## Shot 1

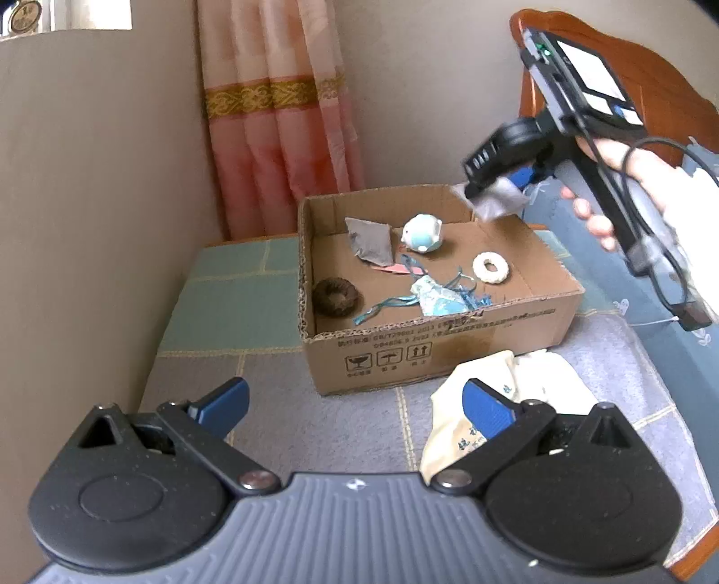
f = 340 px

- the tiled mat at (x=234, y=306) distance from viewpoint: 37.8 cm
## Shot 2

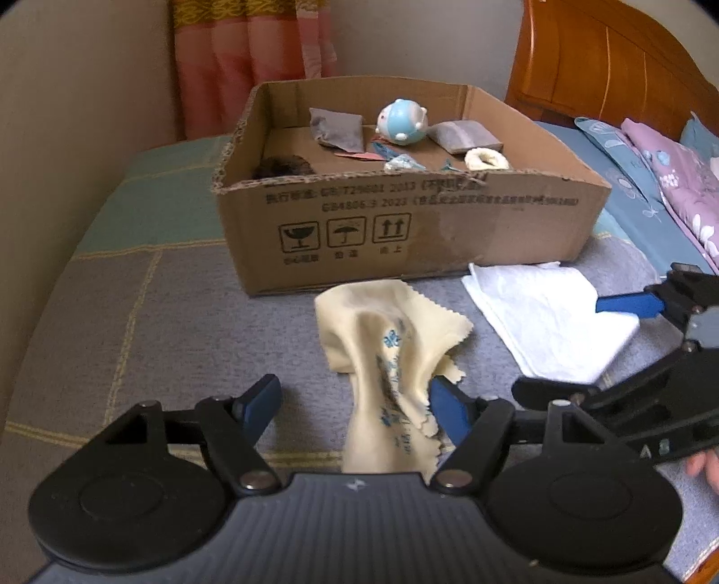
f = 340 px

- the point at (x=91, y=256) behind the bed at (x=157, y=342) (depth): 4.6 cm
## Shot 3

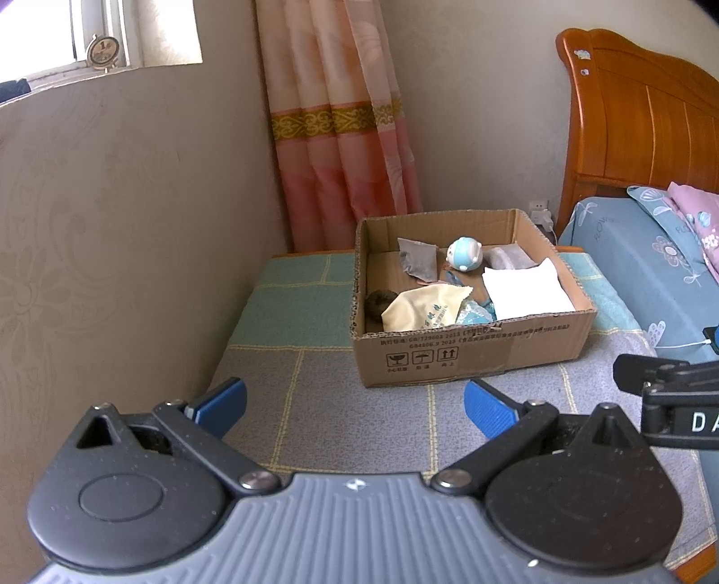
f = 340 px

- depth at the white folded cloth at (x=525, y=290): 38.4 cm
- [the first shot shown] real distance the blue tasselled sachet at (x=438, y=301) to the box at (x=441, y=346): 6.3 cm
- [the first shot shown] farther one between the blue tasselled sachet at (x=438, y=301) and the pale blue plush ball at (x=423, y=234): the pale blue plush ball
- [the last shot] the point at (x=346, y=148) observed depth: 69.6 cm
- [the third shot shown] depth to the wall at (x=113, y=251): 24.7 cm
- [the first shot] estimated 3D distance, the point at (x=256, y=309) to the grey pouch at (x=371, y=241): 15.9 cm
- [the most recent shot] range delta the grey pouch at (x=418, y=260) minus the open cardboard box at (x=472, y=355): 14.2 cm
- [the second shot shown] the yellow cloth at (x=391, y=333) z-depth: 15.1 cm
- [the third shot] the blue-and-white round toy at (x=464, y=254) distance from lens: 42.6 cm
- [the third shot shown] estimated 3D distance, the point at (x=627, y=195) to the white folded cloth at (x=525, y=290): 100.3 cm
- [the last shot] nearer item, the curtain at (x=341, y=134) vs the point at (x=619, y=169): the curtain at (x=341, y=134)
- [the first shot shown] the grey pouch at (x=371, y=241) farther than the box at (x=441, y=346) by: 13.8 cm
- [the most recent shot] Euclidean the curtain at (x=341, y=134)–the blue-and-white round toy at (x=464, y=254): 43.3 cm
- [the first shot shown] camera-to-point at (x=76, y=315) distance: 21.9 cm
